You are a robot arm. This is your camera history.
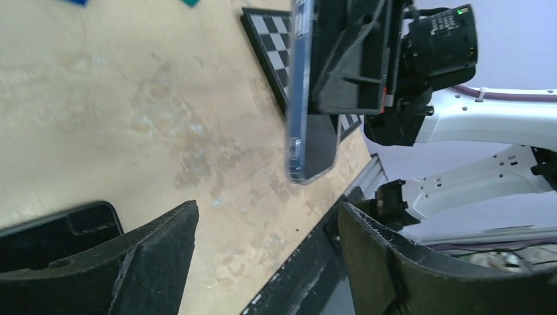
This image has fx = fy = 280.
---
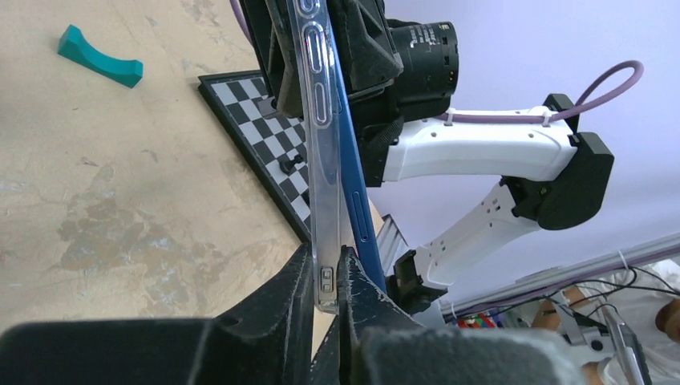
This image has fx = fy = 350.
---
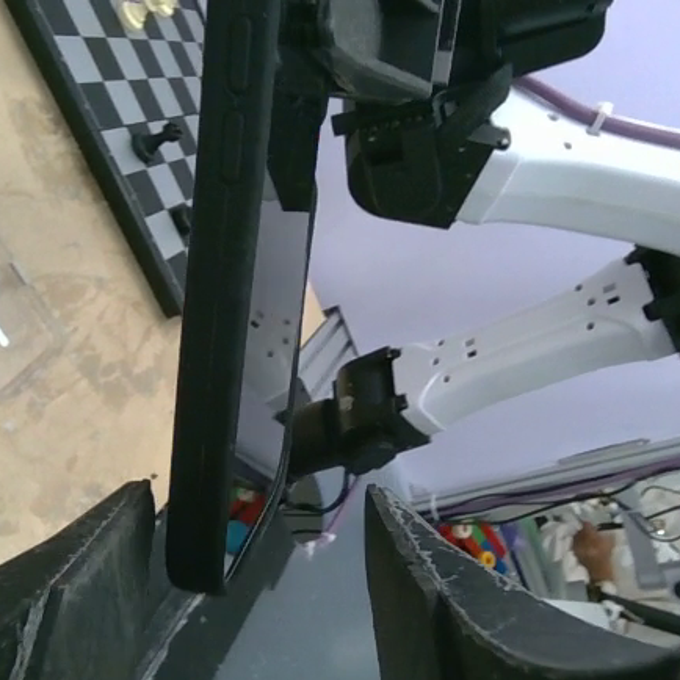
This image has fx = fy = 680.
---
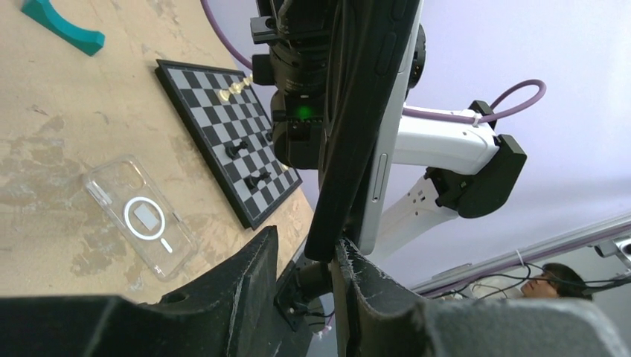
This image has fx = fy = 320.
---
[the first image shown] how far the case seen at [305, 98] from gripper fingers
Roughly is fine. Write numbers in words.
six centimetres
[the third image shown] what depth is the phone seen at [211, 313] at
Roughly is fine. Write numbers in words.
twelve centimetres
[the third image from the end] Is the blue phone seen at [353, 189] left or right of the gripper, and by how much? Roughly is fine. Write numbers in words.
right: one centimetre
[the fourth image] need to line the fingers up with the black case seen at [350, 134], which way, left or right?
right
